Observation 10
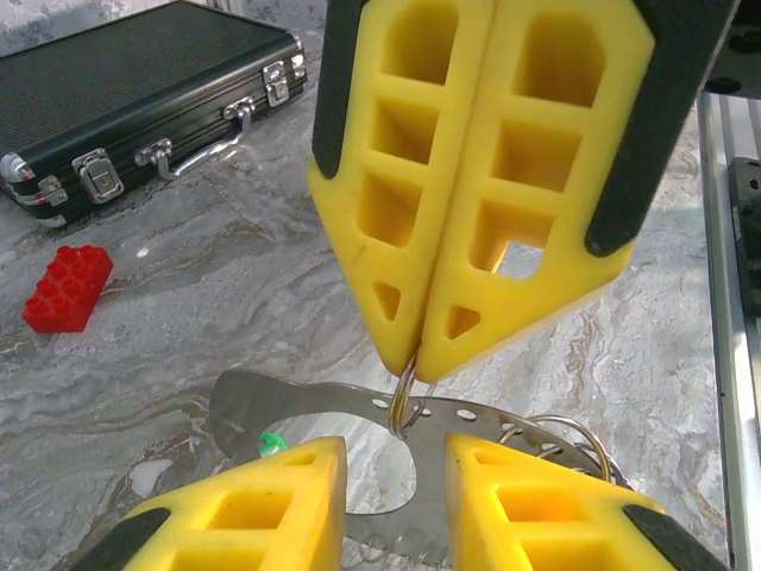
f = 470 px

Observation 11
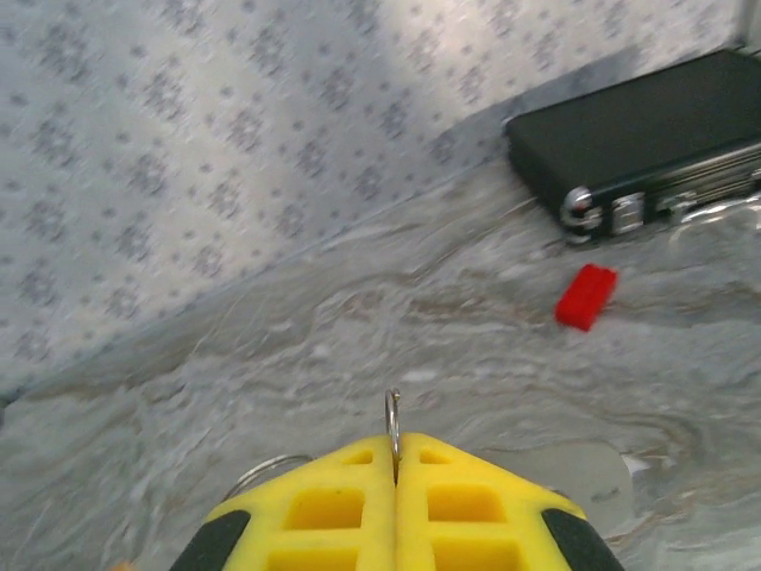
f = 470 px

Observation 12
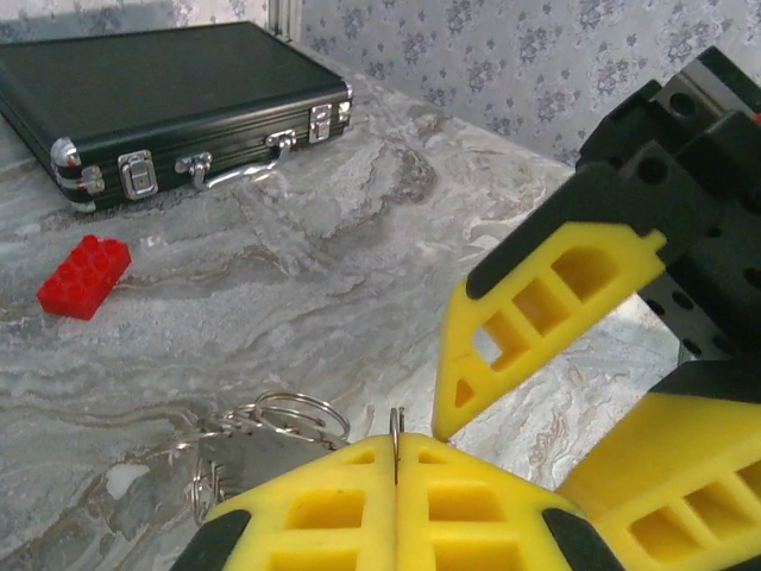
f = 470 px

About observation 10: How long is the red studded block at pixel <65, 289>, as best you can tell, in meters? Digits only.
0.067
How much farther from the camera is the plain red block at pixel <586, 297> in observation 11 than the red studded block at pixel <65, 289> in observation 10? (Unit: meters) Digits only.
0.104
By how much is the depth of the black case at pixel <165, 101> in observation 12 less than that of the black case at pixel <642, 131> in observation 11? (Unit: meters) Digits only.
0.076
